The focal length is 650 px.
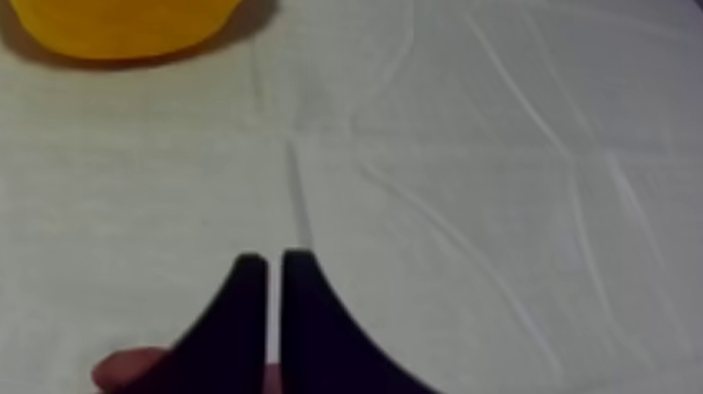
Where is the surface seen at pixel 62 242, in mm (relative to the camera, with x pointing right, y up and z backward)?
(-129, -22, -268)

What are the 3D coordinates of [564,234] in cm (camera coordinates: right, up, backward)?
(12.7, -2.3, -36.9)

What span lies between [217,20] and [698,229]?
1.172 ft

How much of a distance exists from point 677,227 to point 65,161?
15.31 inches

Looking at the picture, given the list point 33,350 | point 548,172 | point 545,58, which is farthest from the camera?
point 545,58

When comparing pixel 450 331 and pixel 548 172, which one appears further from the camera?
pixel 548 172

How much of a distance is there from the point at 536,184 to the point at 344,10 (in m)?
0.17

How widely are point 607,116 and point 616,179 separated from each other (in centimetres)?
6.3

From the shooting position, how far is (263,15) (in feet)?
1.31

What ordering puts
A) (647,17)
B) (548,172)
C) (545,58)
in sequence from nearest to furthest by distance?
(548,172) → (545,58) → (647,17)

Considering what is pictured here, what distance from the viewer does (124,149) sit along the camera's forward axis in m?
0.31

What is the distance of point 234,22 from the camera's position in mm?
387

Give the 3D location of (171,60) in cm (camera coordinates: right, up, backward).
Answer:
(-10.3, 7.8, -35.2)

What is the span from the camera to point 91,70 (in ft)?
1.08

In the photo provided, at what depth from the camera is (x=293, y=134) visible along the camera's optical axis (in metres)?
0.35

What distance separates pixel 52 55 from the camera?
1.072 ft

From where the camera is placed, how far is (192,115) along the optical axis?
334 millimetres

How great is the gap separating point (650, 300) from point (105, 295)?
30.6 cm

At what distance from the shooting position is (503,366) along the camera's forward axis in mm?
304

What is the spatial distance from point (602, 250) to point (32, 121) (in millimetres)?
332

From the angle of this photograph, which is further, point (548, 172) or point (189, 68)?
point (548, 172)

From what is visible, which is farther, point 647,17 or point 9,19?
point 647,17

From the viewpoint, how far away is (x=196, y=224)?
297 mm
